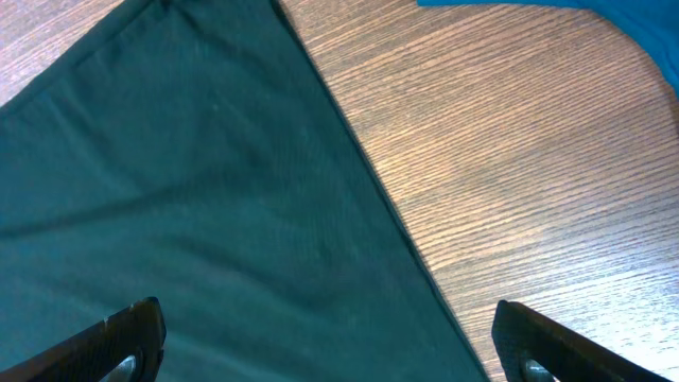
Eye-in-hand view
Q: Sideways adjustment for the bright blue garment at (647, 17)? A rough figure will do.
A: 0.16 metres to the right or so.
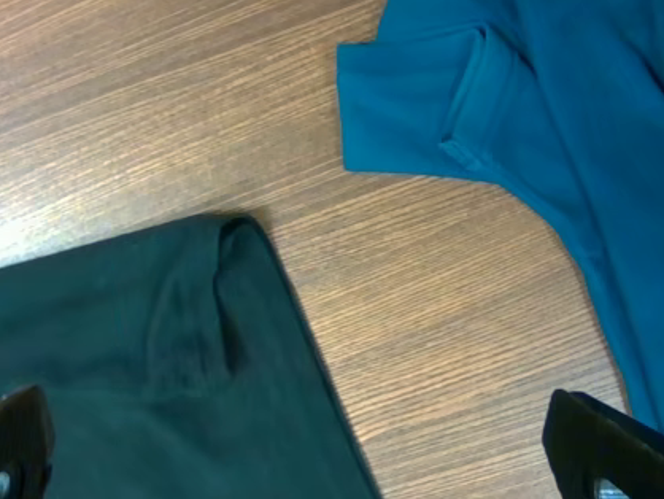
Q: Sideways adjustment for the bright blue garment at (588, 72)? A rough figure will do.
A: 0.16 metres to the right or so.
